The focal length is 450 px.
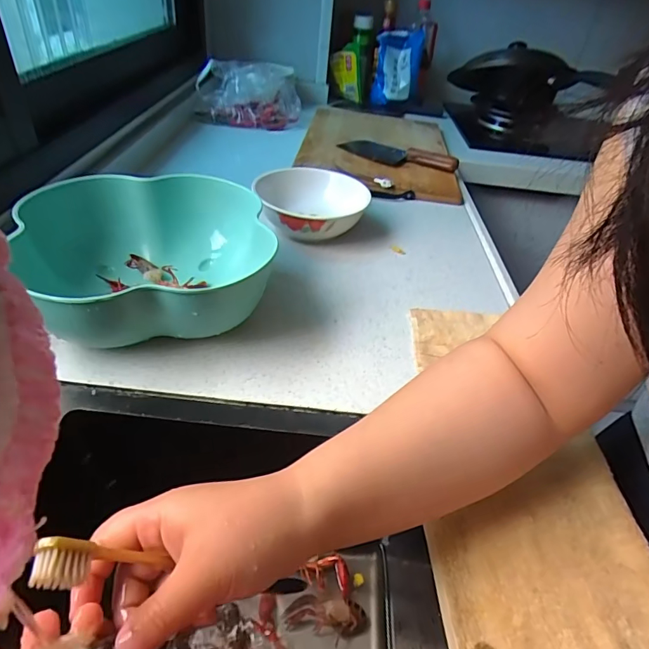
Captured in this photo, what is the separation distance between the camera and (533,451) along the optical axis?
0.297 metres

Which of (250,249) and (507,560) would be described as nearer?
(507,560)

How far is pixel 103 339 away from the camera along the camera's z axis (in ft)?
1.277

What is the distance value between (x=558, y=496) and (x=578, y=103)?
119.4 centimetres

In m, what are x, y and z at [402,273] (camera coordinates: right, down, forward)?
(0.102, -0.066, 0.586)

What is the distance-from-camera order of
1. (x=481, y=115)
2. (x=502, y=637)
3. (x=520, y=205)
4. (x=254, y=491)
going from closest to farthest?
(x=254, y=491) → (x=502, y=637) → (x=520, y=205) → (x=481, y=115)

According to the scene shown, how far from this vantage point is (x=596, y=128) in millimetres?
1233

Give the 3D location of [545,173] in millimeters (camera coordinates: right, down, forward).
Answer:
(531, -362, 1081)

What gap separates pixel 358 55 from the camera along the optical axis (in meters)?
1.250

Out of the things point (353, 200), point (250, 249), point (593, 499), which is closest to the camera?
point (593, 499)

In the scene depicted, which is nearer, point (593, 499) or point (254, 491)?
point (254, 491)

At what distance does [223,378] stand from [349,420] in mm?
124

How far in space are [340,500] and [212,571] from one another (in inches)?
2.86

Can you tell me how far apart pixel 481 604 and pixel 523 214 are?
0.974 metres

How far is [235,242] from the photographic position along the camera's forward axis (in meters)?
0.515

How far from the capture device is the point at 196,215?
0.535 m

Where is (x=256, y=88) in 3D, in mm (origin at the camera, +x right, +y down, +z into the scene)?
(-153, -530, 1010)

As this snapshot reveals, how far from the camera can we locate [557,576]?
30.0cm

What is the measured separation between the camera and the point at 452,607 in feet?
0.939

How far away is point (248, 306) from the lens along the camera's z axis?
421mm

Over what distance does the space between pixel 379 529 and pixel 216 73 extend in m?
1.052

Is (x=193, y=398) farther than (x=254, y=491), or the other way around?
(x=193, y=398)

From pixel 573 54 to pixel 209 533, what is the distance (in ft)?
5.168
